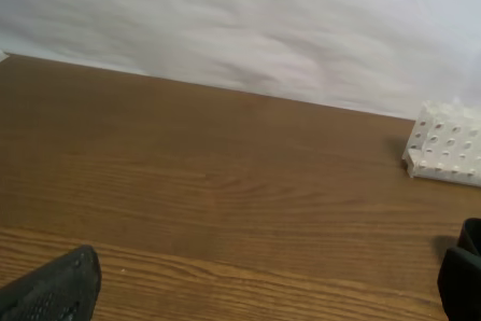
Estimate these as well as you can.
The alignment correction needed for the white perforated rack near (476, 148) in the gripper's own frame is 249 mm to the right and 136 mm down.
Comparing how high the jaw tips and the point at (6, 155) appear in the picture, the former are lower.
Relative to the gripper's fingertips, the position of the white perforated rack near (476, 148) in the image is higher.
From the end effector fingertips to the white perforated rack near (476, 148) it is 445 mm.
